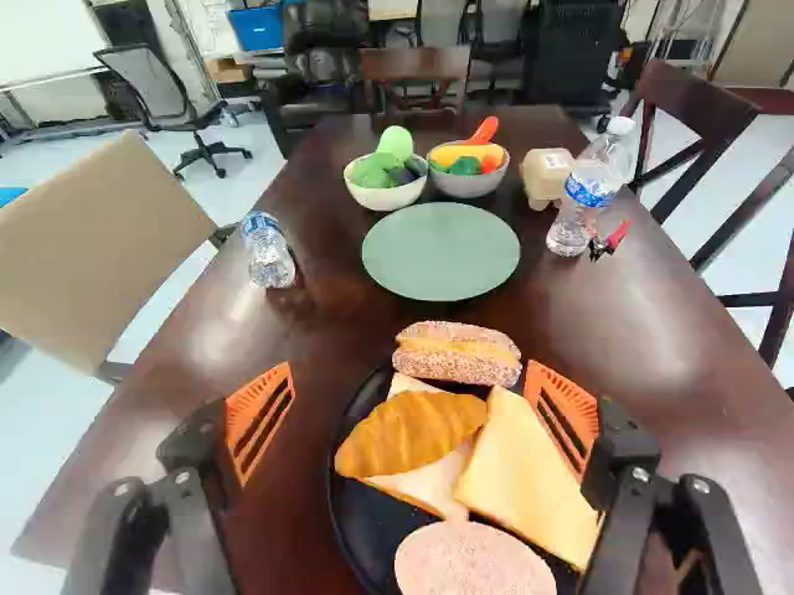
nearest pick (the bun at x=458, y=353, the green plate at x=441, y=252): bun
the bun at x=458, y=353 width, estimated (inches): 2.3
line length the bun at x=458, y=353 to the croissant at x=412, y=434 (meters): 0.089
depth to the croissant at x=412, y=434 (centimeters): 24.4
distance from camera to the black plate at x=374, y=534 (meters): 0.243
